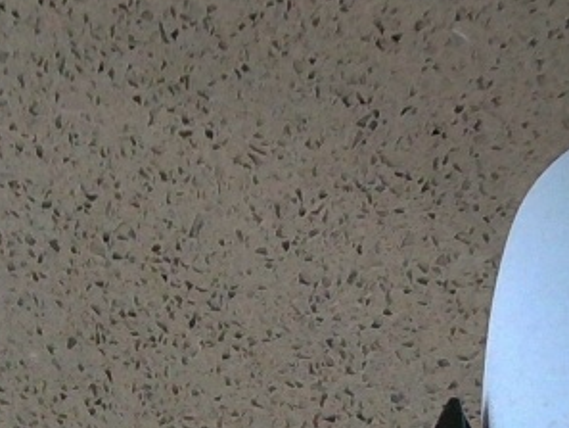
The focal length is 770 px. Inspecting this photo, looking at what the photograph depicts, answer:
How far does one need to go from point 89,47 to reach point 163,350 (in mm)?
78

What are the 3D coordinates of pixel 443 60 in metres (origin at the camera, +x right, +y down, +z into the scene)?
(0.038, -0.036, 0.179)

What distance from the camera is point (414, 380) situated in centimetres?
18.3

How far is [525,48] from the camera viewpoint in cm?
17.4

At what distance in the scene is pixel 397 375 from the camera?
0.604ft

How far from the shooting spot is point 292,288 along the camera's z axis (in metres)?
0.191

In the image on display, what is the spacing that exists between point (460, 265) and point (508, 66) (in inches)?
1.89

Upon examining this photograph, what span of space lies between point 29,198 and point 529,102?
128 millimetres

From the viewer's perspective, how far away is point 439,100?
0.180 metres

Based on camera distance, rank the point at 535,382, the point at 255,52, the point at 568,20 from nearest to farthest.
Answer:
the point at 535,382, the point at 568,20, the point at 255,52

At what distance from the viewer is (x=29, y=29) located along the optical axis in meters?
0.207

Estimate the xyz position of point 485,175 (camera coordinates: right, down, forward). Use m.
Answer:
(0.048, -0.009, 0.177)

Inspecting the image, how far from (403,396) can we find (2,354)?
4.22 inches

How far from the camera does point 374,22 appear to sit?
0.183 meters

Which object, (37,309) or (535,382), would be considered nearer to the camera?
(535,382)

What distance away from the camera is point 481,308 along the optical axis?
17.8 cm

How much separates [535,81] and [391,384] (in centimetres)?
8.0

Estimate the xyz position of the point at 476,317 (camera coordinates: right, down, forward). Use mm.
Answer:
(46, 25, 178)

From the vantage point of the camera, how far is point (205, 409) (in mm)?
198

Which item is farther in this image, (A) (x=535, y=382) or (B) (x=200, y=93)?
(B) (x=200, y=93)

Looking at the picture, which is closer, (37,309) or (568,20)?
(568,20)

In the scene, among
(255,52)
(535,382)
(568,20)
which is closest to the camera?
(535,382)
